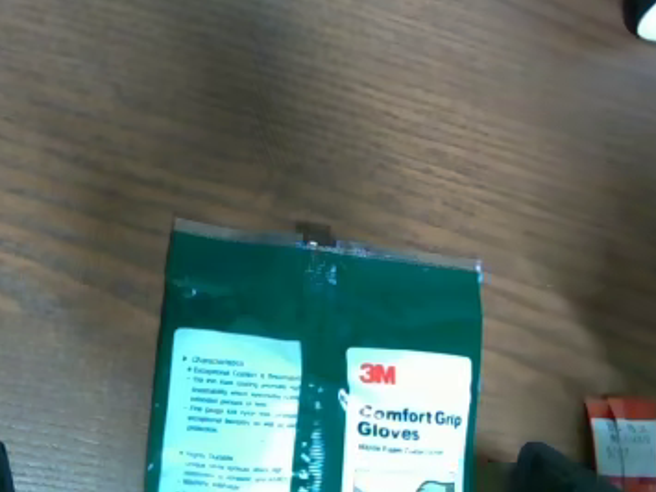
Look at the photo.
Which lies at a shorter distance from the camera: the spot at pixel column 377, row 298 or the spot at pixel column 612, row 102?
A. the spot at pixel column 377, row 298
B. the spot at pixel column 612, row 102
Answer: A
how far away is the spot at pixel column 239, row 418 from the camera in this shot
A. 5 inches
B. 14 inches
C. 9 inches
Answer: C
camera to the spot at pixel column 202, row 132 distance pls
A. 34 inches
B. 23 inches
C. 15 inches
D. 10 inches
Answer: D
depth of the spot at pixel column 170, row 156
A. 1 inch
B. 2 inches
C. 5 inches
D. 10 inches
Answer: D
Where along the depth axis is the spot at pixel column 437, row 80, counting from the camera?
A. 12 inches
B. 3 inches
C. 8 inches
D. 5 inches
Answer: A
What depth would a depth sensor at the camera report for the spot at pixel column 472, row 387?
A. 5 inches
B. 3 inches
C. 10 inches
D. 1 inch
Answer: C
